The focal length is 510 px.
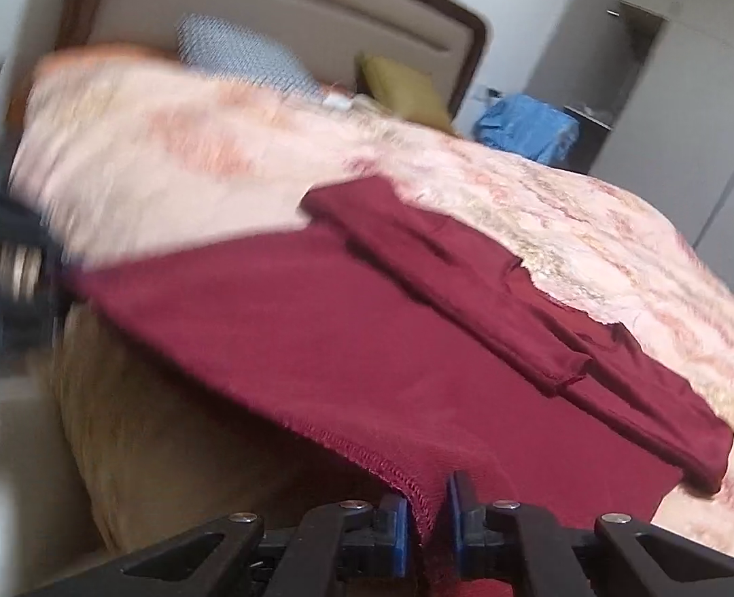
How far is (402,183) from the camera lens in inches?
31.95

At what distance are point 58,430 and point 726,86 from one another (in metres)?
3.30

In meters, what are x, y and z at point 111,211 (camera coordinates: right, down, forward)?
(-0.244, -0.087, 0.438)

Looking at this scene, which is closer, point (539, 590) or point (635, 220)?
point (539, 590)

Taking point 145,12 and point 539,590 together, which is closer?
point 539,590

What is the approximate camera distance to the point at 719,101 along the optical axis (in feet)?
7.54

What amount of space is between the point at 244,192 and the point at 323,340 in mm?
261

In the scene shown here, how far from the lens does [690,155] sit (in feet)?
8.10

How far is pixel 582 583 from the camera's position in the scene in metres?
0.06

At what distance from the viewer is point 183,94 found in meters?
0.80

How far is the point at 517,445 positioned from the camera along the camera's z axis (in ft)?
1.00

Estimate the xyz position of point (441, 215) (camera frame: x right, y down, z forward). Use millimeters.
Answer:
(87, -100, 600)

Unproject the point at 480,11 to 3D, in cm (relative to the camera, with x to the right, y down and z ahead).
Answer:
(53.9, -153.4, 233.8)

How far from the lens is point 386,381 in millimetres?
315

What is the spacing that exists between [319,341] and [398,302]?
11.0cm

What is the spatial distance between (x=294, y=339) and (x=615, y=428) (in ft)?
0.86

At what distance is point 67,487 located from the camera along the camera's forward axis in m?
0.30

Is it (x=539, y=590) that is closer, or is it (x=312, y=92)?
(x=539, y=590)

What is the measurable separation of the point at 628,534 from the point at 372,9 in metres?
2.10

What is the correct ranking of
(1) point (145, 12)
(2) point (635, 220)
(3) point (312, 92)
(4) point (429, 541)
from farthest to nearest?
(2) point (635, 220)
(1) point (145, 12)
(3) point (312, 92)
(4) point (429, 541)

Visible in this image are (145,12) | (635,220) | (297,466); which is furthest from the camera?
(635,220)

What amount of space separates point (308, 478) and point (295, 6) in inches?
70.88

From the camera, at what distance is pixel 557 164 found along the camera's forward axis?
279.4 centimetres
